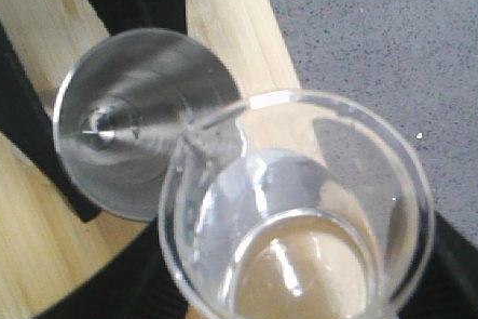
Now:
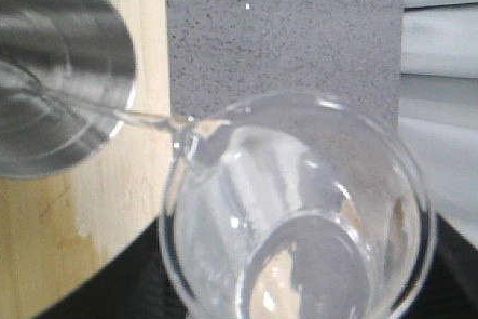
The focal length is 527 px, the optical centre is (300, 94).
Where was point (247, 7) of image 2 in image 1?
[361, 10]
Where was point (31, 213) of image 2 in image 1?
hidden
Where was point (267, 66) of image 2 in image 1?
[400, 60]
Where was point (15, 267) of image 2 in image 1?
hidden
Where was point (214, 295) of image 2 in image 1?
moved
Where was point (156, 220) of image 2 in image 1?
on the gripper
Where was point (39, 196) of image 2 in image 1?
hidden
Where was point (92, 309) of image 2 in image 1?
on the gripper
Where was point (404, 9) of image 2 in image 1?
out of view
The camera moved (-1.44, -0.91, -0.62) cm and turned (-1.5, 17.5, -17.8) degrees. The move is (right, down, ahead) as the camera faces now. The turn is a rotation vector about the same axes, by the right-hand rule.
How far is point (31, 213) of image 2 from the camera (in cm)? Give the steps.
Match in image 1: hidden, so can't triangulate
Depth ≈ 26.7 cm
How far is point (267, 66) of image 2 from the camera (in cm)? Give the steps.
Match in image 1: (400, 60)
Lens distortion: small
With the camera's turn undone = (400, 60) rotated by (1.5, -17.5, 17.8) degrees = (248, 54)
Parallax in x = 248 − 267 = -19 px
Pixels from centre = 248 − 300 = -52 px
Depth = (focal length × move right − pixels from centre × move ahead) / parallax = (527 × (-1.44) − (-52) × (-0.62)) / (-19) = (-758.88 − 32.24) / (-19) = -791.12 / (-19) = 41.6 cm
